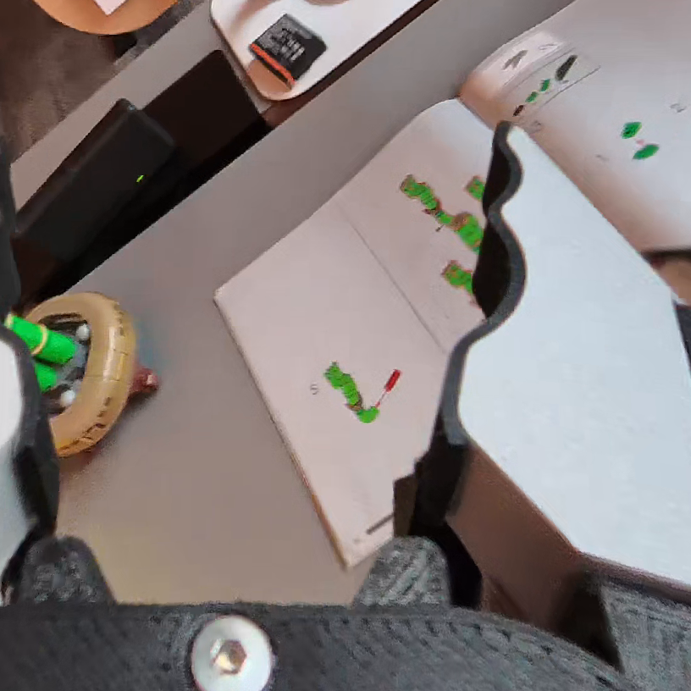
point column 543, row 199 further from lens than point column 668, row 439 Yes
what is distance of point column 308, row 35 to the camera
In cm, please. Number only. 44.7
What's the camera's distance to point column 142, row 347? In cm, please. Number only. 45.2
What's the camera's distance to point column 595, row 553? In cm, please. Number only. 7.0
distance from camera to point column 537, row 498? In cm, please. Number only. 7.3
